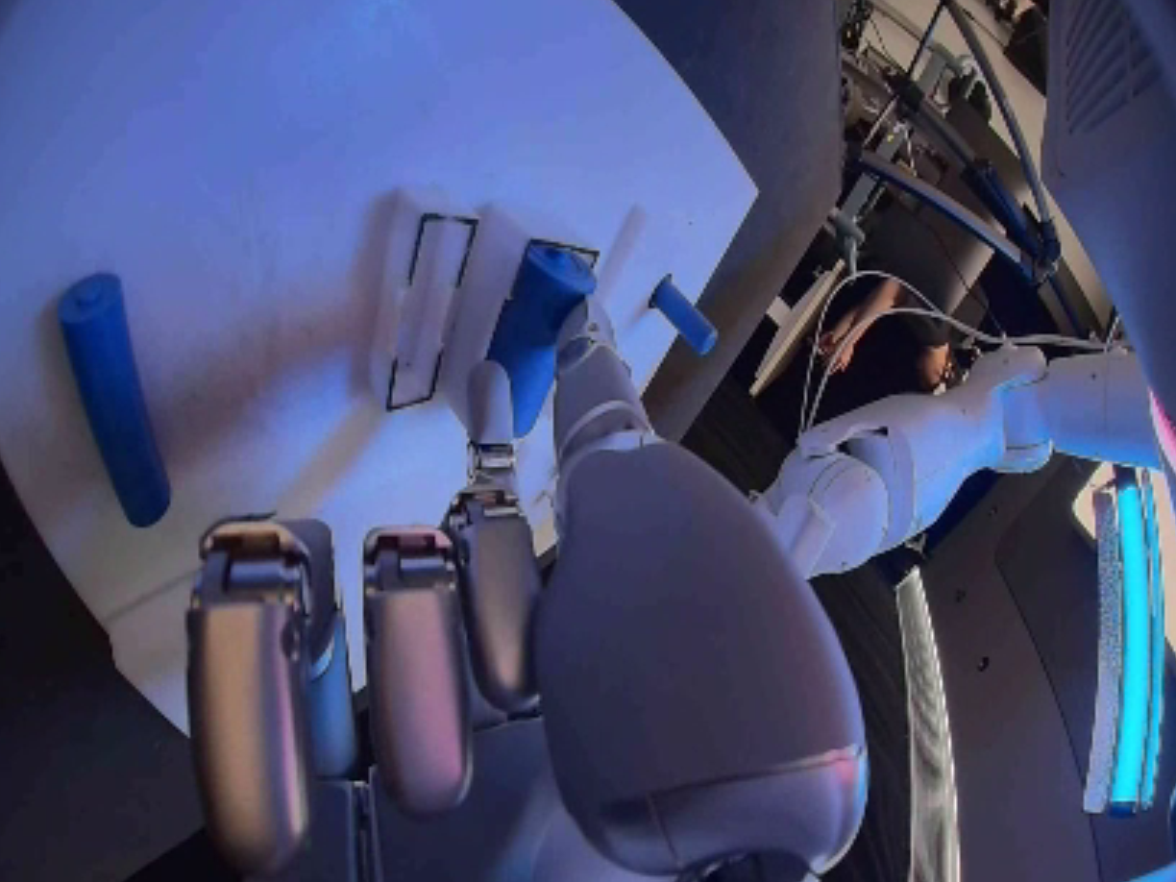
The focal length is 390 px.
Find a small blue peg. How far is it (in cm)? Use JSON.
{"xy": [684, 318], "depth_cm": 21.0}
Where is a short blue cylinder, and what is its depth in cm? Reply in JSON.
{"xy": [537, 315], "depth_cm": 11.8}
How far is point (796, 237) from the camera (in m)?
0.436
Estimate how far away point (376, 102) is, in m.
0.066
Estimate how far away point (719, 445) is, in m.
1.793
